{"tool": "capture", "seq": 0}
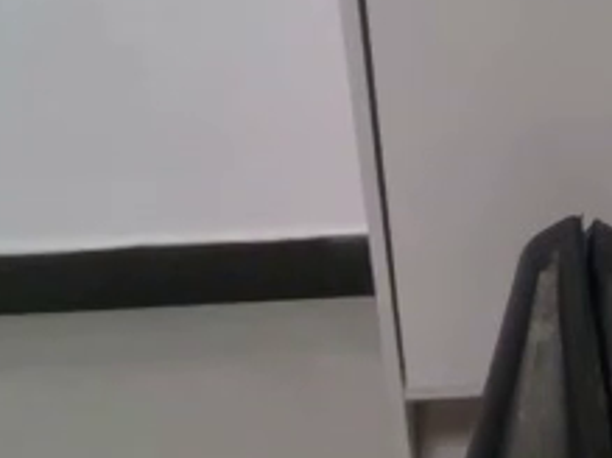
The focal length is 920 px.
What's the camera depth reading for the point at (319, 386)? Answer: 83.5 cm
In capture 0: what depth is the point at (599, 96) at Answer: 46.9 cm
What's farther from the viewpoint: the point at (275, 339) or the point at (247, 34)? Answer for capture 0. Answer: the point at (275, 339)
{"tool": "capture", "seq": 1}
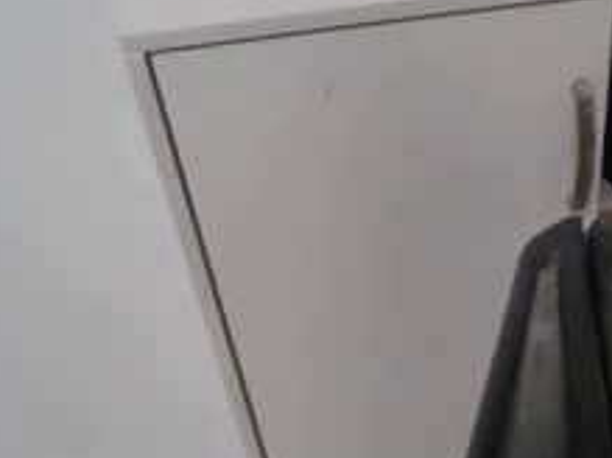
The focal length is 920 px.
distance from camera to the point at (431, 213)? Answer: 53.7 cm
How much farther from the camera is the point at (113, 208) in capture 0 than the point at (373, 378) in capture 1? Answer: 27.0 cm
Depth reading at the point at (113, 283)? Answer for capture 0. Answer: 92.4 cm
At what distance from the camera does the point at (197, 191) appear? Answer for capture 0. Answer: 86.5 cm
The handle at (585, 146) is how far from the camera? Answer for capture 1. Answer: 51.0 cm
